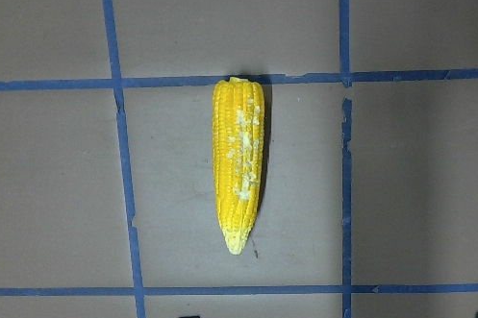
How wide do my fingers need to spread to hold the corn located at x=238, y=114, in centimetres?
Roughly 4.6 centimetres
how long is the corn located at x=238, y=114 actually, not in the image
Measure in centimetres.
Roughly 18.3 centimetres
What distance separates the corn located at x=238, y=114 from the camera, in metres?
Roughly 0.428 metres
